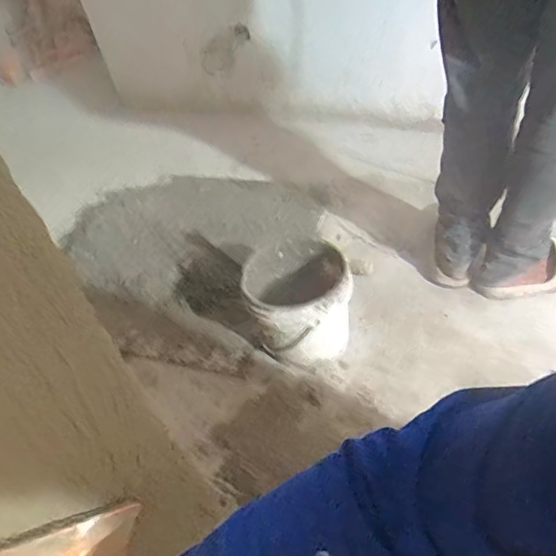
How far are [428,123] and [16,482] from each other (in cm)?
151.8

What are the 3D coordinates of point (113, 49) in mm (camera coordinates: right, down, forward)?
(-650, -901, 1949)

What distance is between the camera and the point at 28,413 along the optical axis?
316 mm

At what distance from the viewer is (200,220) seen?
134.3 cm

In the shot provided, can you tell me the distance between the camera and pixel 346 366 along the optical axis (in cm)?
92.2

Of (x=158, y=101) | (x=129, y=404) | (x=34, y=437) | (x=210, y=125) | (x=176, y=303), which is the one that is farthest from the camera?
(x=158, y=101)

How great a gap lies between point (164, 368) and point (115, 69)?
1528 mm

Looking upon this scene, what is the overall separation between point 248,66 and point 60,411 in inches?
62.48

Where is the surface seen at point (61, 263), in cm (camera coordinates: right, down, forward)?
(-14.1, -0.9, 31.8)

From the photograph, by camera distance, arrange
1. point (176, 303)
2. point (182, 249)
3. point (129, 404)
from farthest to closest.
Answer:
point (182, 249), point (176, 303), point (129, 404)

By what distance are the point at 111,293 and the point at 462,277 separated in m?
0.803

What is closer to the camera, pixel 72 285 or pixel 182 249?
pixel 72 285

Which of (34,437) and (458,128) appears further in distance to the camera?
(458,128)

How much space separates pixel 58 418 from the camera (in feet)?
1.106

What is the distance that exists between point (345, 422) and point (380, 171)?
792 millimetres

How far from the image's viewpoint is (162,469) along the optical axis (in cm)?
45.1

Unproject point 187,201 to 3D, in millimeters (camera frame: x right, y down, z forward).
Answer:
(-259, -217, 1384)

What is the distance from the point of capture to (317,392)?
0.889 meters

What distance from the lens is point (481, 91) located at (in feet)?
2.572

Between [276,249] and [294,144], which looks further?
[294,144]

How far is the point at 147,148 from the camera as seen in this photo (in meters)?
1.695

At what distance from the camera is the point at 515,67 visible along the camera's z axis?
2.283 ft

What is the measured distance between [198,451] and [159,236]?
2.067 feet
